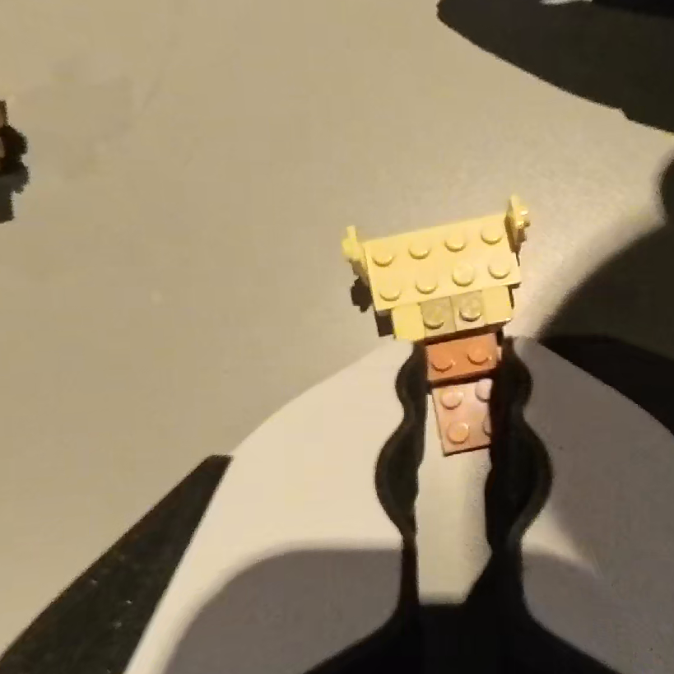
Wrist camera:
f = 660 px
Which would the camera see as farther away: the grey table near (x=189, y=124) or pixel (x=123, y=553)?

grey table near (x=189, y=124)

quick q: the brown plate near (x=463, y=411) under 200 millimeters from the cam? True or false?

true

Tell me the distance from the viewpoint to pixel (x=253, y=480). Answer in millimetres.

93

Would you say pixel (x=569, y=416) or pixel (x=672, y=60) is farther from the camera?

pixel (x=672, y=60)

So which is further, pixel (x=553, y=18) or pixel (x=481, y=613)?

pixel (x=553, y=18)

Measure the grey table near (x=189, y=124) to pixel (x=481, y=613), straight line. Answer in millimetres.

137

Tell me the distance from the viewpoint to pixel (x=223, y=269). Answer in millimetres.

170

